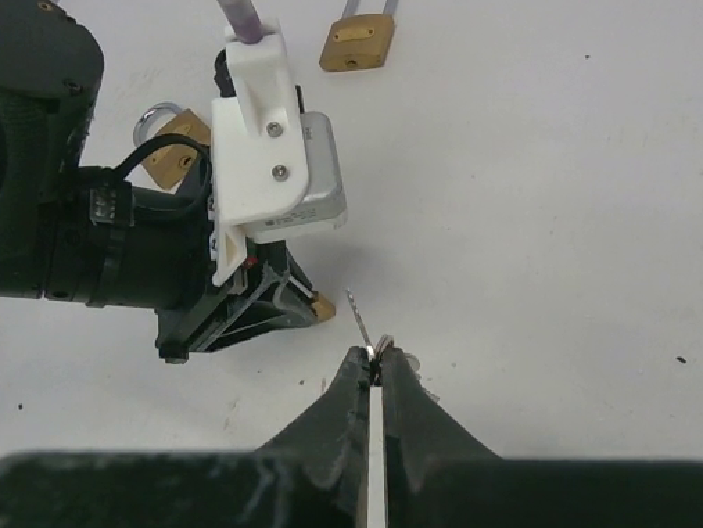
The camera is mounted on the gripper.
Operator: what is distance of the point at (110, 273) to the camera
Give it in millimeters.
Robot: 236mm
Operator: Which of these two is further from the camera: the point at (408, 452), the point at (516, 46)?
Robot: the point at (516, 46)
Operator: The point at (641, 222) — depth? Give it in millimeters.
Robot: 303mm
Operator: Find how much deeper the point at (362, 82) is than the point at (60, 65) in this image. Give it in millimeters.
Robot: 270mm
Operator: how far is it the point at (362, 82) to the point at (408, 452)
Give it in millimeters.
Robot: 413mm
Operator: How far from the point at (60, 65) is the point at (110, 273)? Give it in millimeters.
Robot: 89mm
